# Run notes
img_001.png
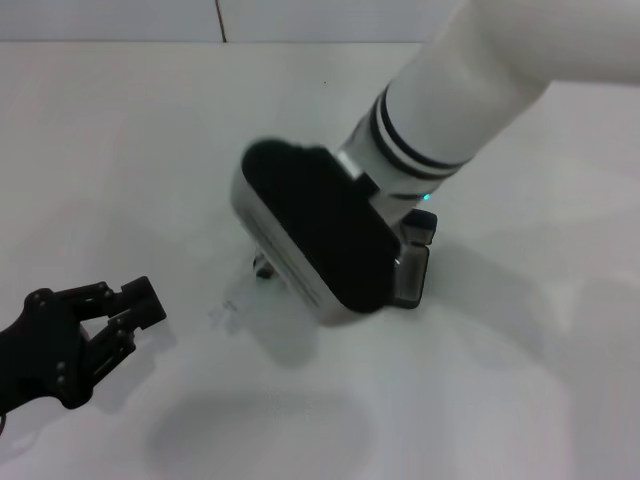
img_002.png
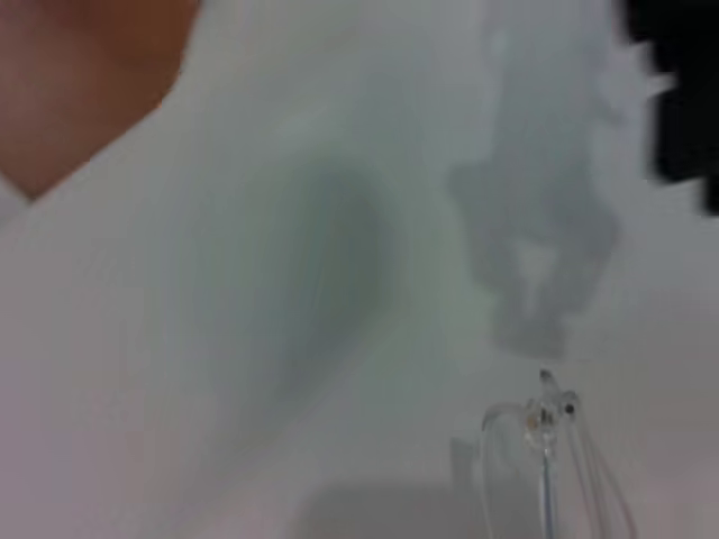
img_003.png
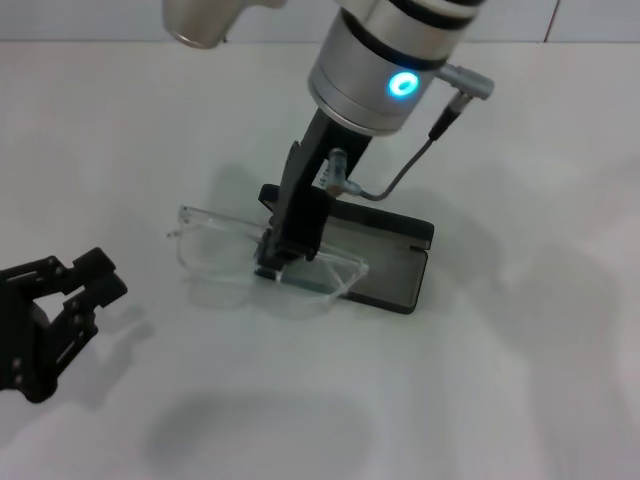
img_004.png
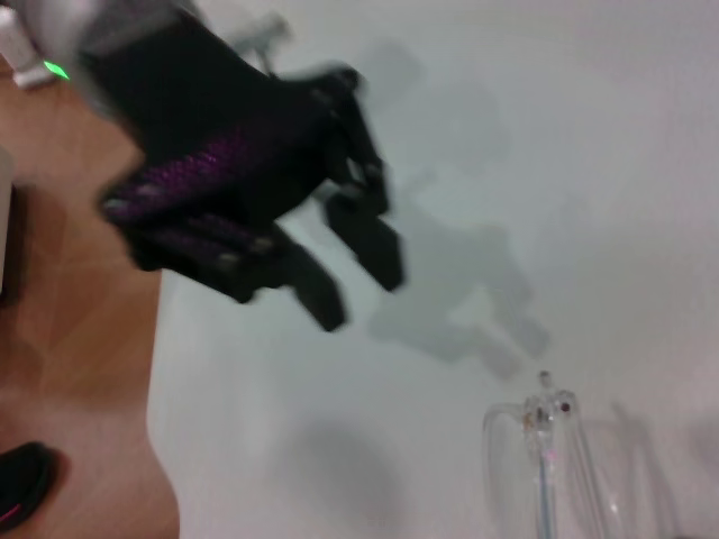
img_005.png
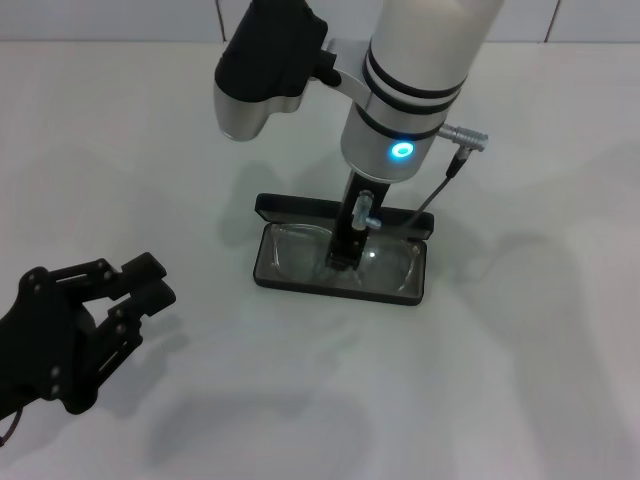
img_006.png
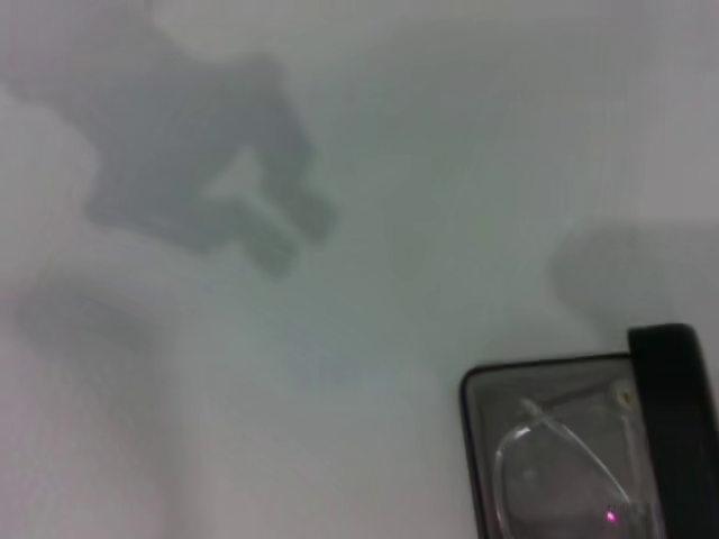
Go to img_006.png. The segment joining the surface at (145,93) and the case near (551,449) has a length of 20.8 centimeters.
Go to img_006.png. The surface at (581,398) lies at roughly 24.0 centimeters from the camera.
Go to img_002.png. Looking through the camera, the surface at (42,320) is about 21.3 centimeters away.
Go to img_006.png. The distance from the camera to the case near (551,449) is 23.6 centimeters.
